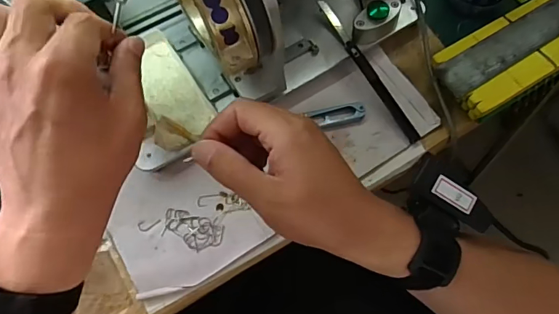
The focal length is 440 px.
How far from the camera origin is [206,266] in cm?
40.3

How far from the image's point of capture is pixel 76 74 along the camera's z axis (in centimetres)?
27.8

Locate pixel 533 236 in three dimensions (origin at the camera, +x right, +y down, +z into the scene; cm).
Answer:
(63.1, 20.0, 102.7)

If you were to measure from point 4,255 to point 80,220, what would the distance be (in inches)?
1.73

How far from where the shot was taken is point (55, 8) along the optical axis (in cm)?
31.0

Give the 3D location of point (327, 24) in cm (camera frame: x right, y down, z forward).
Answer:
(5.3, -14.4, 47.1)

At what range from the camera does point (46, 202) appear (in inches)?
11.03

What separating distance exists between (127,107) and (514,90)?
1.131 feet

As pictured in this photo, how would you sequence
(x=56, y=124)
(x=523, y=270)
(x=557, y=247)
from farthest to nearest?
1. (x=557, y=247)
2. (x=523, y=270)
3. (x=56, y=124)

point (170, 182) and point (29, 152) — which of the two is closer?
point (29, 152)

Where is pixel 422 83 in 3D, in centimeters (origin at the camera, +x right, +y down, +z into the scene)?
(15.6, -8.0, 46.0)

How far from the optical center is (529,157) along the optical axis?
1018 mm

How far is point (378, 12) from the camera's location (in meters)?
0.447

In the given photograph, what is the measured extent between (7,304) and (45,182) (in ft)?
0.229

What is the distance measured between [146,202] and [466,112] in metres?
0.326

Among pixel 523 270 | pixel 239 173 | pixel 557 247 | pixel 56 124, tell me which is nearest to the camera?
pixel 56 124

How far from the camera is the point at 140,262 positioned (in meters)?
0.412

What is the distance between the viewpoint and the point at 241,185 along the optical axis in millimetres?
307

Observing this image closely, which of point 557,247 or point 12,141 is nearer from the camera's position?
point 12,141

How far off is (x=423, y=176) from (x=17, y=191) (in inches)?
10.44

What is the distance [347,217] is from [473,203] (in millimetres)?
102

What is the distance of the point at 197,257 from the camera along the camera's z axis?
0.408 meters

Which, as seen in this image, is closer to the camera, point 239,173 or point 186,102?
point 239,173
